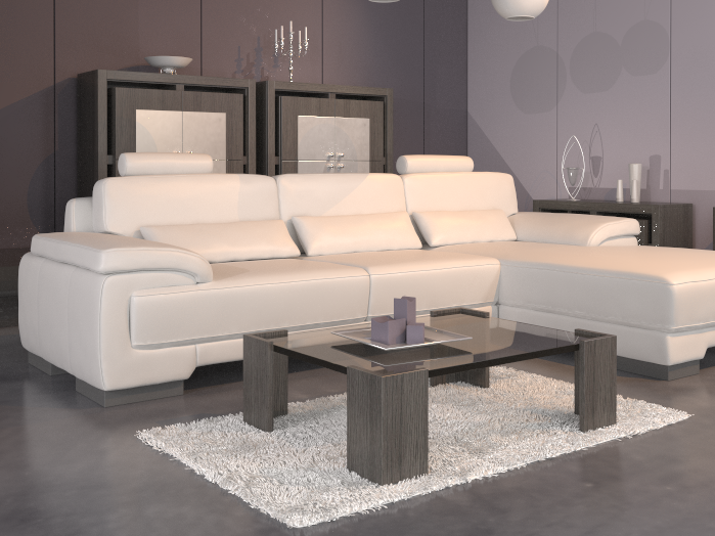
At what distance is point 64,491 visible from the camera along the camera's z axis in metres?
2.30

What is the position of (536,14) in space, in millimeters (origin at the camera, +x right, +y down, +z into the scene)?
(915, -1291, 4516)

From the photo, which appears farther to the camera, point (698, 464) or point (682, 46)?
point (682, 46)

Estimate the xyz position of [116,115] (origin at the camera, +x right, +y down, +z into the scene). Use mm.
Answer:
(-1450, -917, 5398)

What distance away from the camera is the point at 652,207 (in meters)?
5.71

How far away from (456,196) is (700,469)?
8.18 feet

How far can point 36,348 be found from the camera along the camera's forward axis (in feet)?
11.7

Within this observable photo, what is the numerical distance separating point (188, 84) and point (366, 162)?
1468 mm

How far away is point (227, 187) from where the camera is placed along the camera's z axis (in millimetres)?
3964

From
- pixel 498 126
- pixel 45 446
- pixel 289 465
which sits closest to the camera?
pixel 289 465

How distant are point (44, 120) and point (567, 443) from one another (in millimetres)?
4107

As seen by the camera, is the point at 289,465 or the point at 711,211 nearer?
the point at 289,465

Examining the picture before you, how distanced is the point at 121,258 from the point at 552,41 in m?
4.72

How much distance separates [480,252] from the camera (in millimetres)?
4211

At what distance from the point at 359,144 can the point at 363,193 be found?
7.07 ft

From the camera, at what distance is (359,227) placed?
4223 millimetres

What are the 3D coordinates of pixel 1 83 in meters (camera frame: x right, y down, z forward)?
(-2.14, -1.11, 5.38)

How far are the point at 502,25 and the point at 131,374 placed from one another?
510cm

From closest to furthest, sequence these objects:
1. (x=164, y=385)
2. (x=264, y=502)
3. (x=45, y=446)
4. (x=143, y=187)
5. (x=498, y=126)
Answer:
(x=264, y=502) < (x=45, y=446) < (x=164, y=385) < (x=143, y=187) < (x=498, y=126)

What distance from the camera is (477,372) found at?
328 cm

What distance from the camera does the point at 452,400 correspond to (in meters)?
3.09

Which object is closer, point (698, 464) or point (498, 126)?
point (698, 464)

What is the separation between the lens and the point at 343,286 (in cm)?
352
